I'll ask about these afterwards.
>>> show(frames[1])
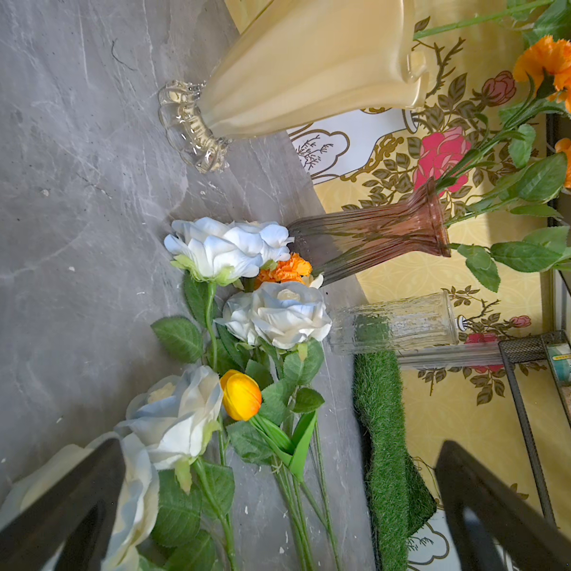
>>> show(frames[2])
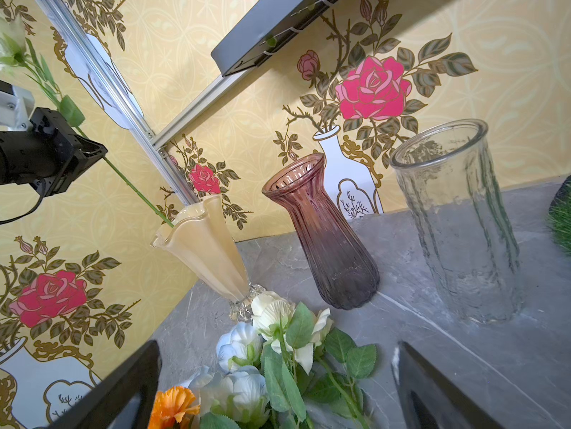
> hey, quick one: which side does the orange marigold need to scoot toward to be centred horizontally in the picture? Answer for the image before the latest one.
Left
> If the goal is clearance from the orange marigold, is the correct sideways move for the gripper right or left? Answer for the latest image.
Right
